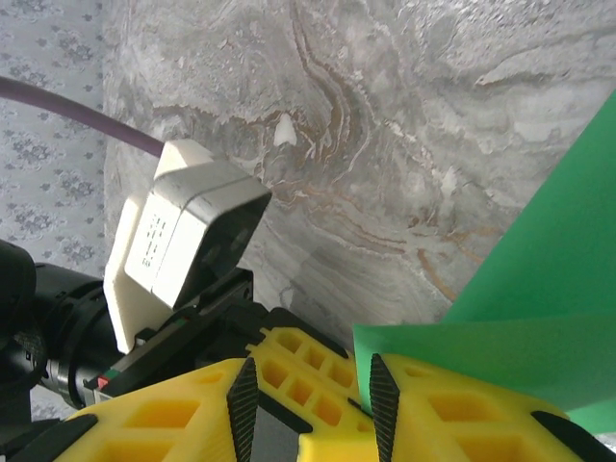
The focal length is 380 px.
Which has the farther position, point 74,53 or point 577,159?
point 74,53

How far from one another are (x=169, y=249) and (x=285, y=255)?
0.329ft

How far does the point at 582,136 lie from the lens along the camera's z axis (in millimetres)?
97

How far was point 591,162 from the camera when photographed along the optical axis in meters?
0.10

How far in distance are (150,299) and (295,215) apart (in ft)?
0.28

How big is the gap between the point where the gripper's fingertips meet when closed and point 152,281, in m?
0.06

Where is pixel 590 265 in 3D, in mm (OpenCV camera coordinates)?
(73, 9, 97)

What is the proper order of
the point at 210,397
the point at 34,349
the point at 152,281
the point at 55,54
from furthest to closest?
1. the point at 55,54
2. the point at 34,349
3. the point at 152,281
4. the point at 210,397

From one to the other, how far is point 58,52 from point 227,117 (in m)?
0.54

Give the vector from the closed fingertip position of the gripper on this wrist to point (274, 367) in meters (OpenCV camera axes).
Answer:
(-0.014, 0.016, 0.048)

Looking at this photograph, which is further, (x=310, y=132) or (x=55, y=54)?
(x=55, y=54)

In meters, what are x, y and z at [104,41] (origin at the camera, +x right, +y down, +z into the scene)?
(-0.316, -0.293, 0.575)

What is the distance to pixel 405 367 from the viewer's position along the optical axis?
8.2cm

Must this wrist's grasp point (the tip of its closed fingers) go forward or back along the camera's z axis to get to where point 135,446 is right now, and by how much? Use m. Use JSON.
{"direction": "back", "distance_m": 0.035}

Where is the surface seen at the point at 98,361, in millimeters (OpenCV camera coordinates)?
(-87, 54, 154)

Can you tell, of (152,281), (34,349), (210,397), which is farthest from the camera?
(34,349)

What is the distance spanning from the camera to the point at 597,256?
96 millimetres

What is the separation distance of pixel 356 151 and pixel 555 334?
0.11 meters

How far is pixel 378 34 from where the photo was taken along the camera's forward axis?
15.2 centimetres

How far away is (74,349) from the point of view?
0.16 meters

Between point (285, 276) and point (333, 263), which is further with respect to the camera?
point (285, 276)

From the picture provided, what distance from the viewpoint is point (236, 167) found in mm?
138

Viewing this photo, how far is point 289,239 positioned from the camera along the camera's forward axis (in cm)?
20.6

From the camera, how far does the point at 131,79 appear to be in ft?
1.50

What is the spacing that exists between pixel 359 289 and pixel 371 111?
0.08m

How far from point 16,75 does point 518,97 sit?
0.73 m

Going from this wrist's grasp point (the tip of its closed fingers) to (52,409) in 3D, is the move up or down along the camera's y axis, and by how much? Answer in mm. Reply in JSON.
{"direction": "down", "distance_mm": 286}
